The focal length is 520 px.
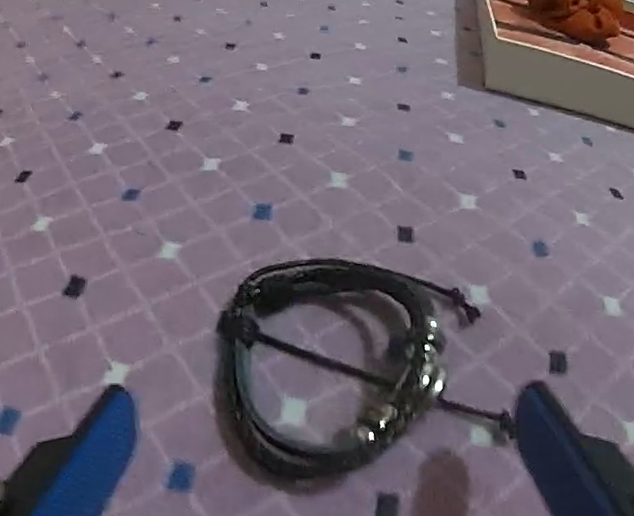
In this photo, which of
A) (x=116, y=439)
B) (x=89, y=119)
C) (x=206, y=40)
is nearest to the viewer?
(x=116, y=439)

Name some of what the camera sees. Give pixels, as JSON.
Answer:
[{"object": "black cord bracelet", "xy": [335, 371]}]

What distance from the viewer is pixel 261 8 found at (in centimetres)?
36.8

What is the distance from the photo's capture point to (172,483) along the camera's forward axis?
122mm

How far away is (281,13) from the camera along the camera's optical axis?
358 millimetres

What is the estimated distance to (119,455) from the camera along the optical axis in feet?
0.33

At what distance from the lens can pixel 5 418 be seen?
12.6 centimetres

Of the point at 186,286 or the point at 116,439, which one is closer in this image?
the point at 116,439

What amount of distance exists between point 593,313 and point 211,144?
0.17 meters

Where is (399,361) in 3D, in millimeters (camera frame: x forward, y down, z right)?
(154, 31, 25)

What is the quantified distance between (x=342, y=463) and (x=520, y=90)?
25.1cm

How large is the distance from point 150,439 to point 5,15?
0.41 metres

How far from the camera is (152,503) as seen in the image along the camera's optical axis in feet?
0.39

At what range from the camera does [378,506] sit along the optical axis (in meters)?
0.12

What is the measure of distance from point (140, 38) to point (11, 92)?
0.10 metres

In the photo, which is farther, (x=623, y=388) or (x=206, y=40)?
(x=206, y=40)

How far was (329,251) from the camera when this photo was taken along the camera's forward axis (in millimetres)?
183

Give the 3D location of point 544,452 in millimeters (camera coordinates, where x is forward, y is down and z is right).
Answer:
(95, 40, 47)
